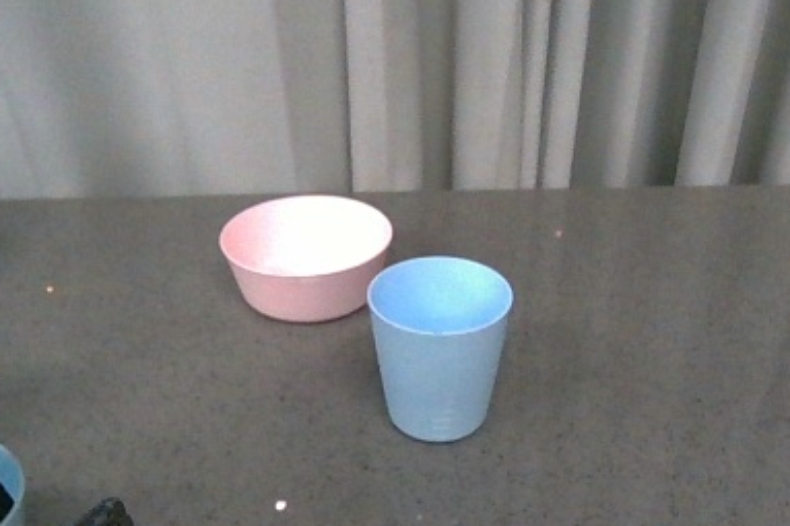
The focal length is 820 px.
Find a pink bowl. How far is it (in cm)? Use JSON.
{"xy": [306, 256], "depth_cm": 62.0}
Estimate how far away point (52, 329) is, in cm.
55.3
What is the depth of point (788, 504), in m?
0.413
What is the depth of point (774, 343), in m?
0.533
